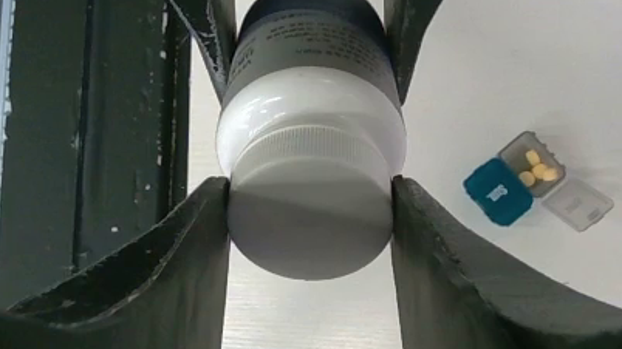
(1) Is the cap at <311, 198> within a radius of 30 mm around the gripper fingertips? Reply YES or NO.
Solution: YES
